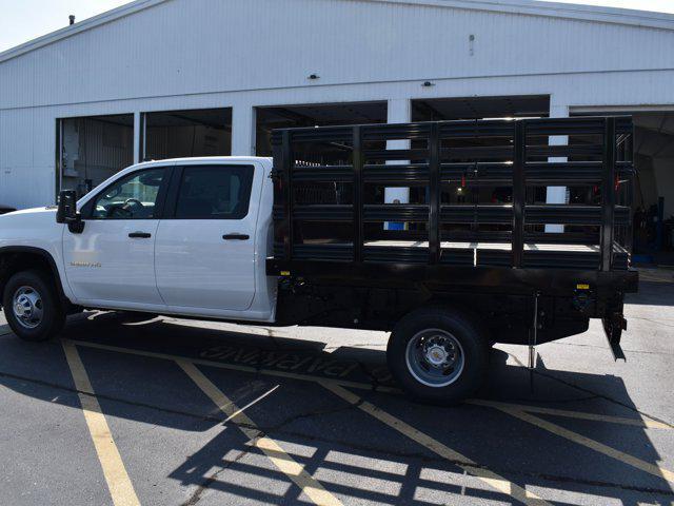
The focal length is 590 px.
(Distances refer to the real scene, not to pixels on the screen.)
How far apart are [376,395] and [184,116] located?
67.4 feet

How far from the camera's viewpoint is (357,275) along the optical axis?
16.4ft

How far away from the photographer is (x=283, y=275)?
5234mm

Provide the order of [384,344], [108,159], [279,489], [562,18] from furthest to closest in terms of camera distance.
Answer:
[108,159] > [562,18] > [384,344] > [279,489]

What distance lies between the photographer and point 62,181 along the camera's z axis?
22297mm

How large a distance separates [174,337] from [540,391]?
4243 millimetres

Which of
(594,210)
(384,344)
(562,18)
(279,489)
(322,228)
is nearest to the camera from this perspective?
(279,489)

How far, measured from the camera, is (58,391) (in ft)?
16.9

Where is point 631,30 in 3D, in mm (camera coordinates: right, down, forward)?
(6941, -5252, 13930)

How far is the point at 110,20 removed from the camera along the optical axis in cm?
1972

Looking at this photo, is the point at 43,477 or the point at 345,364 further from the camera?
the point at 345,364

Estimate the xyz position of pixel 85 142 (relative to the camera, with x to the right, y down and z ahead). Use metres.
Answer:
(-10.02, -4.39, 23.58)

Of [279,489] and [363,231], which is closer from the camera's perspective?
[279,489]

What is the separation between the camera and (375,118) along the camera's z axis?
22109 mm

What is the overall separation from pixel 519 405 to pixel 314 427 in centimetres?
182

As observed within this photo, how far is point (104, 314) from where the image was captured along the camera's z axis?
839cm

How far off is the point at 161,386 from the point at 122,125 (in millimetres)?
23893

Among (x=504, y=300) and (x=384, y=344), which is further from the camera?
(x=384, y=344)

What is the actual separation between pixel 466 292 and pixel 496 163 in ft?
3.50

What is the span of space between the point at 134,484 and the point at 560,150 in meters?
3.73

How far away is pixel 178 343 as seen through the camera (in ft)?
22.8

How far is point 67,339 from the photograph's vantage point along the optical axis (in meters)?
6.95

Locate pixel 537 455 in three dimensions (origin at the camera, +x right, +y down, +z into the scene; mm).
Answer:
(1366, 1381, 4023)
